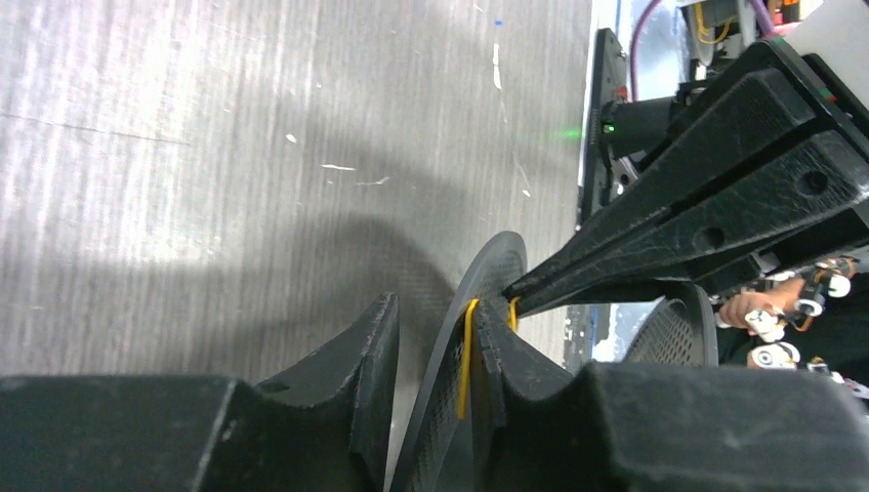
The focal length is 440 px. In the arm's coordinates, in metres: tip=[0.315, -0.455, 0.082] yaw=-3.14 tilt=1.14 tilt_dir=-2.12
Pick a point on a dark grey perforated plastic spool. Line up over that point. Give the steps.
Dark grey perforated plastic spool: pixel (487, 279)
Where the gripper would land: (323, 291)
Gap right in the image ≈ 0.030 m
Gap up in the image ≈ 0.006 m
Image right, in the arm's axes = (cos(yaw), sin(yaw)) = (cos(-3.14), sin(-3.14)) = (-1.000, -0.002)
Image up, in the arm's axes = (-sin(yaw), cos(yaw)) = (0.002, -1.000)
Move = gap right · image right + gap up · image up = 0.030 · (-1.000, -0.002) + 0.006 · (0.002, -1.000) = (-0.030, -0.006) m
New position = tip + move = (0.315, -0.455) + (-0.030, -0.006) = (0.285, -0.461) m
Distance to move = √((-0.030)² + (-0.006)²) = 0.031 m
Already lined up (within 0.02 m)? 0.031 ≥ 0.02, so no
